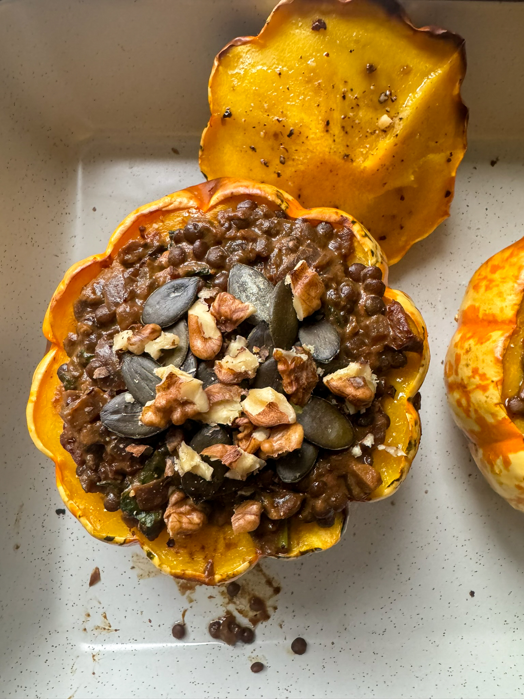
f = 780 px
What's the lentil filling at pixel (226,328)'s width in millimeters?
Answer:
94
Measure the width of the roasted acorn squash at pixel (212,539) from the image. Use millimeters.
Answer:
110
Let's figure out how wide the walnut piece at pixel (175,398) is. Use millimeters.
Answer:
15
